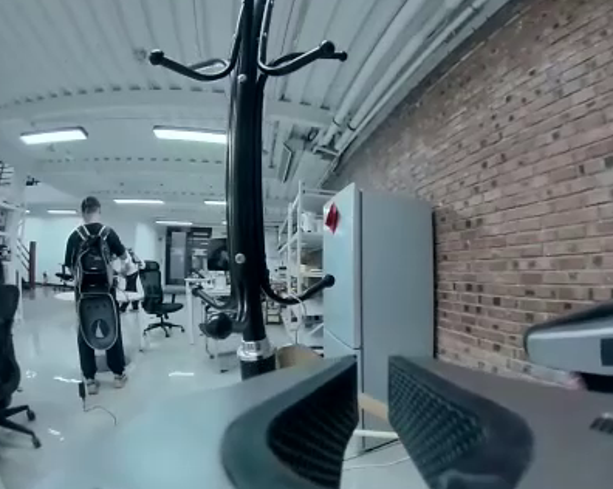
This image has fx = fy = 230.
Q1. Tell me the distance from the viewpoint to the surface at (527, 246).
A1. Along the camera's viewing axis, the surface at (527, 246) is 69.8 centimeters out.

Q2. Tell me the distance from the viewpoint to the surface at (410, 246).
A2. Along the camera's viewing axis, the surface at (410, 246) is 119.9 centimeters out.

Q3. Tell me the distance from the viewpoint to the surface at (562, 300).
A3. Along the camera's viewing axis, the surface at (562, 300) is 52.5 centimeters out.

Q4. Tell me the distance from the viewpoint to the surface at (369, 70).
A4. Along the camera's viewing axis, the surface at (369, 70) is 150.0 centimeters out.

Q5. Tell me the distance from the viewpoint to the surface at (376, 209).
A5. Along the camera's viewing axis, the surface at (376, 209) is 117.4 centimeters out.

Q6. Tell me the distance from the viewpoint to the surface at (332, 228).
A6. Along the camera's viewing axis, the surface at (332, 228) is 137.8 centimeters out.

